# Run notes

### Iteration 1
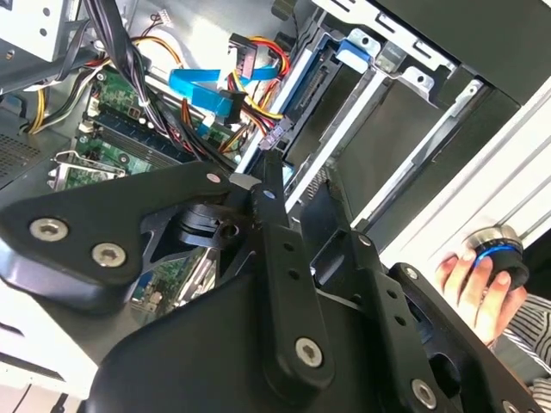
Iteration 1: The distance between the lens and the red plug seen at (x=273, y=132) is 166 millimeters.

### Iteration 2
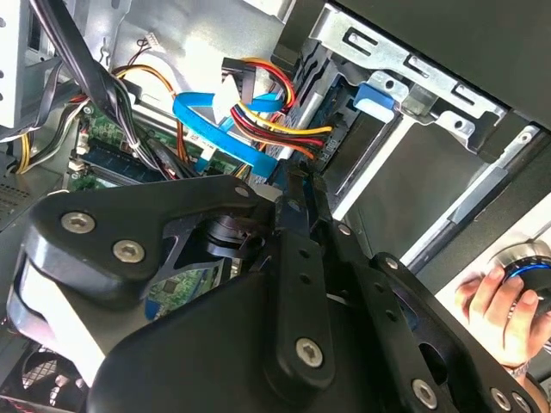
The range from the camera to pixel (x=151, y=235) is 79 millimeters.
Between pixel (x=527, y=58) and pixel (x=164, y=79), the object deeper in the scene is pixel (x=164, y=79).
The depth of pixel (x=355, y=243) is 122 millimeters.
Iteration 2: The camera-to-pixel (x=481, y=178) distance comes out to 148 millimeters.
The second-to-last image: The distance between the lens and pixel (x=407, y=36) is 157 millimeters.
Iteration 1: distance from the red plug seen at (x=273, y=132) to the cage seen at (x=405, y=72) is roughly 77 millimeters
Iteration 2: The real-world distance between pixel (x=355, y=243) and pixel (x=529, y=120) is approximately 83 millimeters.
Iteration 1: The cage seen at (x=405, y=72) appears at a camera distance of 176 millimeters.
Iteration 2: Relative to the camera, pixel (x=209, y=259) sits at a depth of 115 millimeters.
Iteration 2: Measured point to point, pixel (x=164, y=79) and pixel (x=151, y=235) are 229 millimeters apart.
